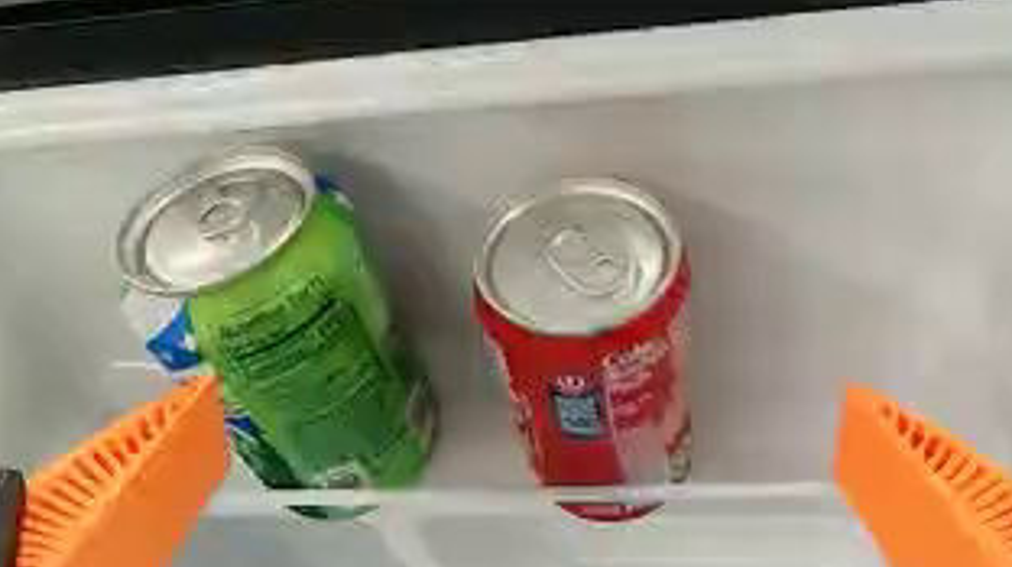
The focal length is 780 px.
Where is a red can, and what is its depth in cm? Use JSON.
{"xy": [591, 351], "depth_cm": 18.7}
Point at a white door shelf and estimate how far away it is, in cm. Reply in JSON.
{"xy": [900, 179], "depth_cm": 21.9}
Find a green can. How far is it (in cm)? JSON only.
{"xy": [319, 364], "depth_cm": 21.0}
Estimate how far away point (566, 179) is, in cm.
22.2
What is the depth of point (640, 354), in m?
0.192
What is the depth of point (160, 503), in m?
0.149
